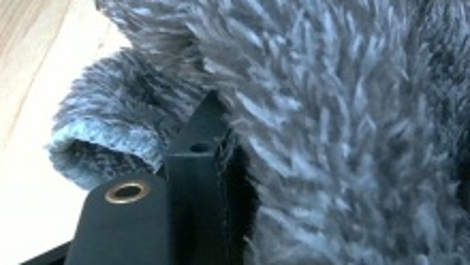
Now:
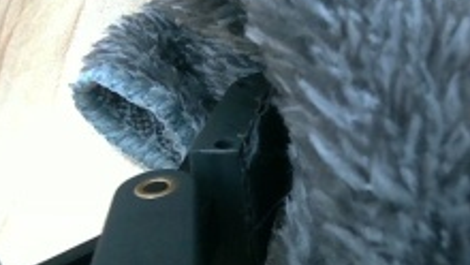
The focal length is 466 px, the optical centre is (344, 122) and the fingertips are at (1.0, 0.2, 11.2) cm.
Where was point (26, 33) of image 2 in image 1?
out of view
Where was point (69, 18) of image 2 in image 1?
[12, 110]
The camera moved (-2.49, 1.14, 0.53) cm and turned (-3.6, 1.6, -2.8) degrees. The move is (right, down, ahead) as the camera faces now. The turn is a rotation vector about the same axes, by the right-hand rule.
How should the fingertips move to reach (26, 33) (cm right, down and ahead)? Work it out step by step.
In image 1: out of view, so can't triangulate
Estimated depth ≈ 12.2 cm
Right of the camera = (x - centre x) · depth / focal length = (26 - 344) · 12.2 / 466 = -8.3 cm
Down from the camera = (y - centre y) · depth / focal length = (33 - 122) · 12.2 / 466 = -2.3 cm
From the fingertips = (right, down, depth) - fingertips = (-8.3, -2.3, 12.2) - (1.0, 0.2, 11.2) = (-9.3, -2.5, 1.0) cm
If I closed now, would that point be between the fingertips? no
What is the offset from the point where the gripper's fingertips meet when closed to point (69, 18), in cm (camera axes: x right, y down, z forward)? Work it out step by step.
In image 1: (12, 110)
Lens distortion: small
With the camera's turn undone = (12, 110) rotated by (3.6, -1.6, 2.8) degrees = (-8, 63)
Parallax in x = -8 - 69 = -77 px
Pixels from centre = -8 - 344 = -352 px
Depth = (focal length · move right - pixels from centre · move ahead) / parallax = (466 · (-2.49) - (-352) · 0.53) / (-77) = (-1160.34 - (-186.56)) / (-77) = -973.78 / (-77) = 12.6 cm
Right of the camera = (x - centre x) · depth / focal length = (69 - 344) · 12.6 / 466 = -7.4 cm
Down from the camera = (y - centre y) · depth / focal length = (18 - 122) · 12.6 / 466 = -2.8 cm
From the fingertips = (right, down, depth) - fingertips = (-7.4, -2.8, 12.6) - (1.0, 0.2, 11.2) = (-8.4, -3.0, 1.4) cm
If I closed now, would that point be between the fingertips? no
